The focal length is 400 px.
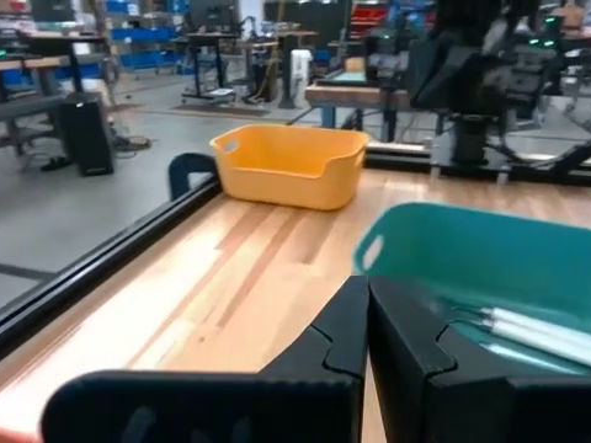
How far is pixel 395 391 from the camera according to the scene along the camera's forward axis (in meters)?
0.073

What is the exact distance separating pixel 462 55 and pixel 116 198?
9.859 feet

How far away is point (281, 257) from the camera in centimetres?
43.3

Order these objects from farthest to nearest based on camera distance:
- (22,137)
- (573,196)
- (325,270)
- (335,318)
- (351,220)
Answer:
(22,137) → (573,196) → (351,220) → (325,270) → (335,318)

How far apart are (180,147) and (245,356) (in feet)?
13.440

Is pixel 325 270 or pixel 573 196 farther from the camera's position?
pixel 573 196

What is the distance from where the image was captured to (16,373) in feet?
0.976

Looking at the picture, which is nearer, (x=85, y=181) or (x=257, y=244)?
(x=257, y=244)

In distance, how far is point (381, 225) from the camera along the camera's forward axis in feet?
1.093

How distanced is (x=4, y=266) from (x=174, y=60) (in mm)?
4556

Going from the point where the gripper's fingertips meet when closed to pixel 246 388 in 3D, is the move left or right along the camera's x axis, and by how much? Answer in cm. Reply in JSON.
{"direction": "left", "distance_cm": 2.5}

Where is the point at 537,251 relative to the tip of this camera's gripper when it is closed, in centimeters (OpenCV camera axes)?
(18.3, 0.6, 20.8)

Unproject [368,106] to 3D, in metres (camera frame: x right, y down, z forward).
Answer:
(0.329, -0.512, 1.756)

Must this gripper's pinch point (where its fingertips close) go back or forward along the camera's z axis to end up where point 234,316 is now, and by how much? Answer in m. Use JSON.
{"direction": "forward", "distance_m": 0.239}

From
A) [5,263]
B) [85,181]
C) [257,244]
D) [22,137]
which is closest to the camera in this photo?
[257,244]

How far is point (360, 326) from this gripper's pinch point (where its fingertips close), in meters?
0.037

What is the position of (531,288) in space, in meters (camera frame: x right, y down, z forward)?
(0.204, 0.058, 0.325)

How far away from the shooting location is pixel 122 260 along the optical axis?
1.403 feet

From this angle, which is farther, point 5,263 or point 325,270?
point 5,263

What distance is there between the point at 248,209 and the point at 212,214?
4.8 cm

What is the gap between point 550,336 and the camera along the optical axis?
0.945 feet

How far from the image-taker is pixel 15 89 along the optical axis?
3683mm

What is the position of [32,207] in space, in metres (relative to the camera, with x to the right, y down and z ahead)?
(-1.787, -0.095, 2.889)

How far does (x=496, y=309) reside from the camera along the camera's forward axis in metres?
0.321

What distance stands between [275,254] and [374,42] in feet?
0.834

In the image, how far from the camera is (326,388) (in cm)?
3.4

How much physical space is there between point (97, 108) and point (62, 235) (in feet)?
4.368
